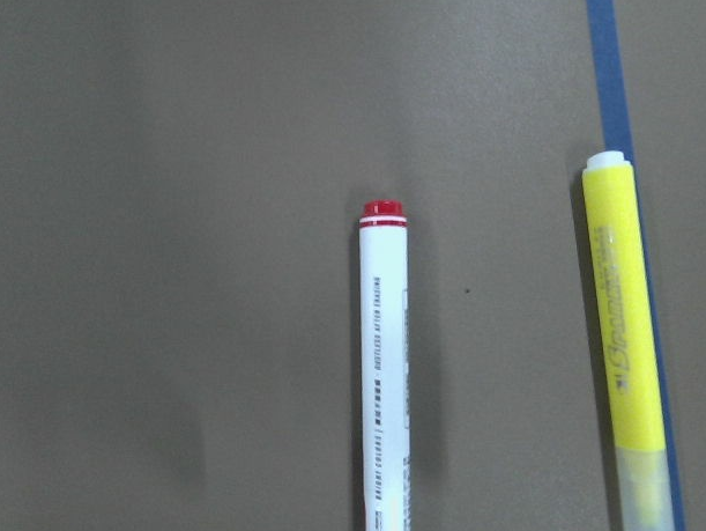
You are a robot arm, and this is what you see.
Prompt: Estimate the distance from the camera to point <637, 422>. In cm, please. Digits only.
Response: 17.8

Prompt: Estimate the camera's range to point <355, 87>. In cm, please. Digits only.
Response: 19.2

Prompt: Find the distance between point <467, 508> and the camera. In cm, please. Digits only.
Response: 18.5

